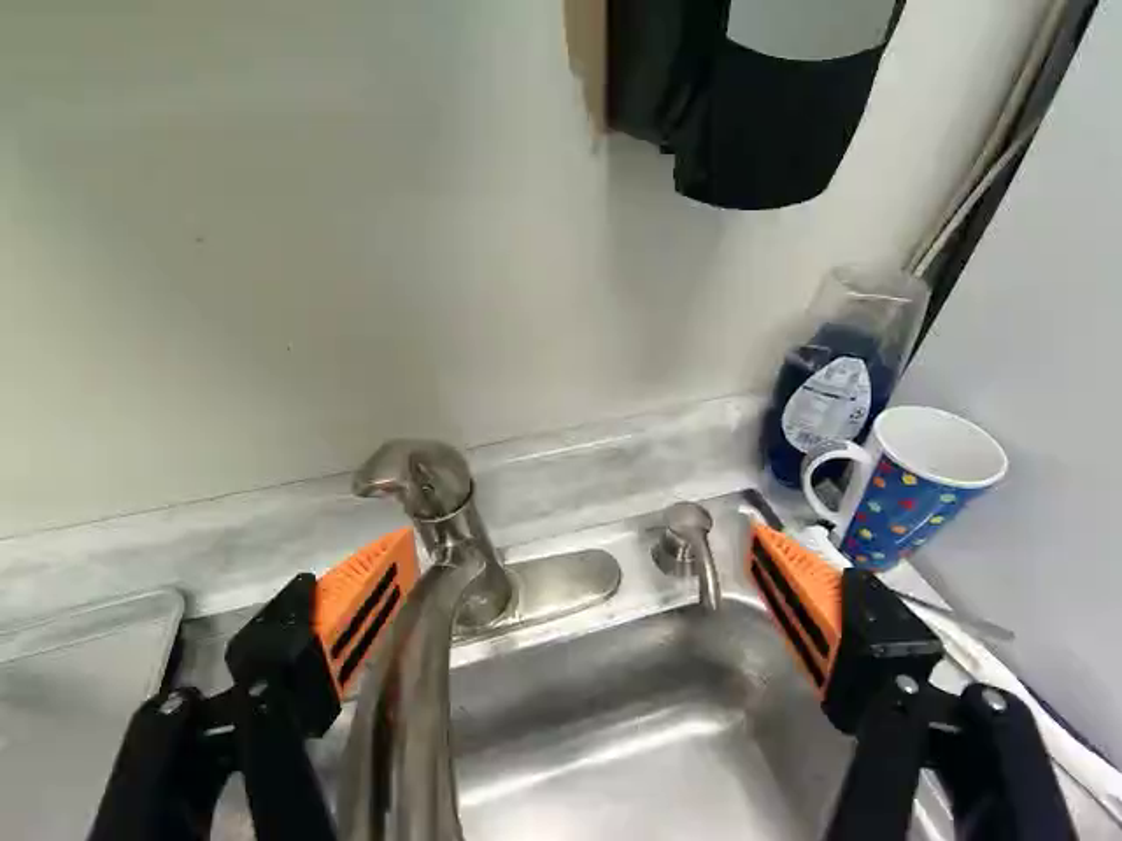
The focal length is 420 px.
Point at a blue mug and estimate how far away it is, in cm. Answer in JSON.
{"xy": [924, 463], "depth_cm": 32.0}
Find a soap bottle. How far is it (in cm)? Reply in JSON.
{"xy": [835, 381], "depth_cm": 34.7}
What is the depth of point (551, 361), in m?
0.357
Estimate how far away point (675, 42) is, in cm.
17.8
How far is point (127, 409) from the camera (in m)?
0.287
